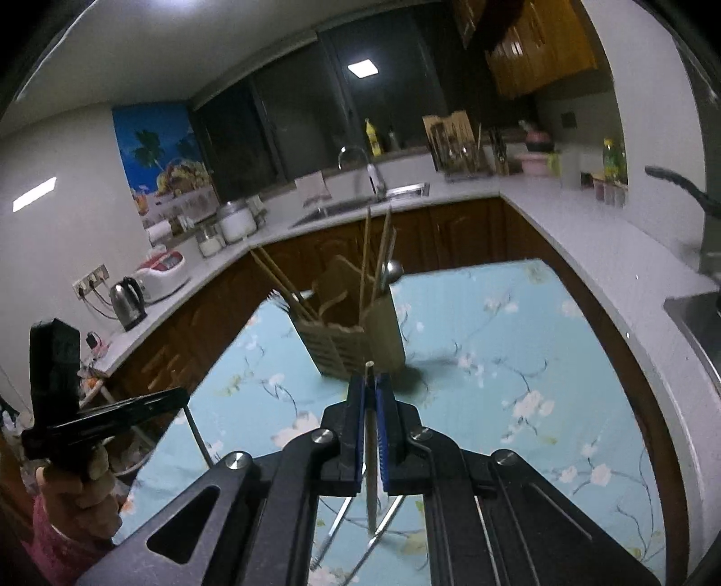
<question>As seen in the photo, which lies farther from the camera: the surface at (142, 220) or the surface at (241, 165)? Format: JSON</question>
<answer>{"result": "surface at (241, 165)"}</answer>
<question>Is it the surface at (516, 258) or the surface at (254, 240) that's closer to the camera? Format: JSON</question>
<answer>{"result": "surface at (516, 258)"}</answer>
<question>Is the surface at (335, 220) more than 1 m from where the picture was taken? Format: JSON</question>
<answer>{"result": true}</answer>
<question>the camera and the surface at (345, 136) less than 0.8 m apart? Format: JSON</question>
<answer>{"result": false}</answer>
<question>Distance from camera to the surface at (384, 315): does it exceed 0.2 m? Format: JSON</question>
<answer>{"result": true}</answer>
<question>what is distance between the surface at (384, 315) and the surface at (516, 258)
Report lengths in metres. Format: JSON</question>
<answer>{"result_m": 0.92}</answer>
